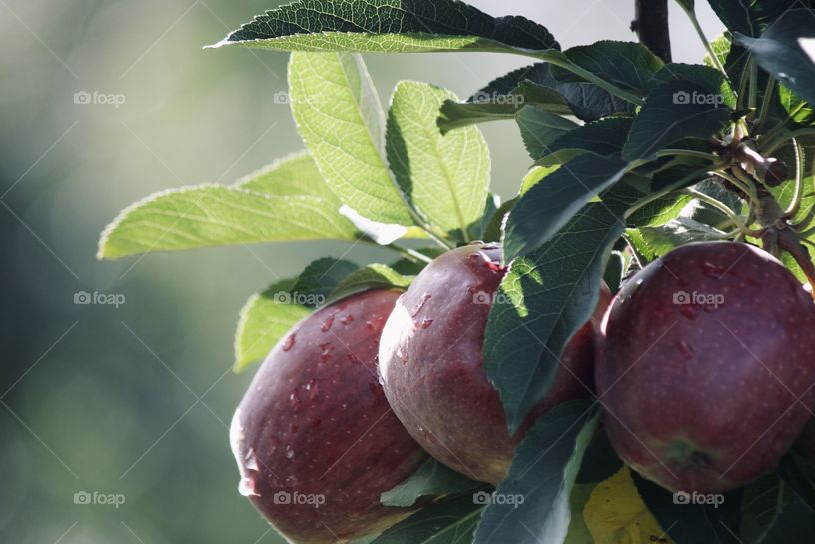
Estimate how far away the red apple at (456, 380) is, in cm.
173.7
